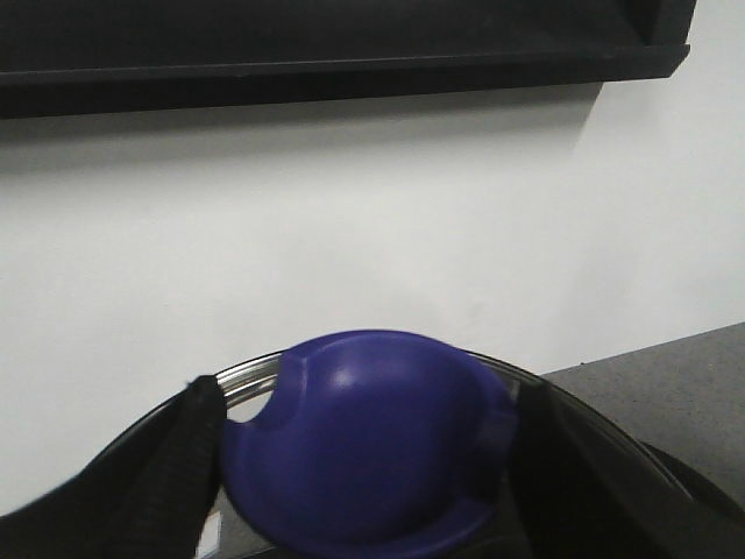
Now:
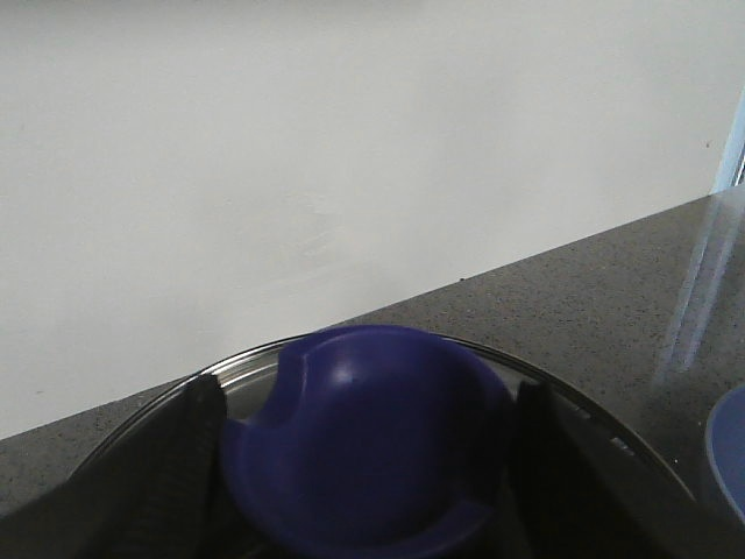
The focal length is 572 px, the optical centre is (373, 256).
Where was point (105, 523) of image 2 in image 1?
on the gripper
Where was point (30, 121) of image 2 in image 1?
[307, 238]
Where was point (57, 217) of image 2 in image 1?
[308, 300]
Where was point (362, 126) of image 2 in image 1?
[516, 241]
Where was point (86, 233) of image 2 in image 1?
[323, 312]
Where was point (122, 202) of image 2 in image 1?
[349, 291]
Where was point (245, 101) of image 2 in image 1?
[438, 224]
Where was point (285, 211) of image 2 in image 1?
[453, 302]
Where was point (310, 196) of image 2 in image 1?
[471, 291]
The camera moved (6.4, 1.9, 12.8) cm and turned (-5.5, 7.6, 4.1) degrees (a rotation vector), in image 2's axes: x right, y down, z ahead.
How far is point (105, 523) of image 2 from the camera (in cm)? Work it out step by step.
Match in image 1: it moves with the camera, so can't triangulate
Depth by eye ~ 6.4 cm
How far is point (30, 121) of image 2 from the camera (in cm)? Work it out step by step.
Match in image 1: (307, 238)
Lens distortion: small
With the camera's turn undone = (307, 238) rotated by (5.5, -7.6, -4.1) degrees = (224, 189)
Disparity in x = 224 - 30 = 194 px
Pixels from centre = 224 - 373 = -149 px
Depth = (focal length * move right - pixels from centre * move ahead) / disparity = (572 * 6.4 - (-149) * 12.8) / 194 = (3660.8 - (-1907.2)) / 194 = 5568 / 194 = 28.7 cm
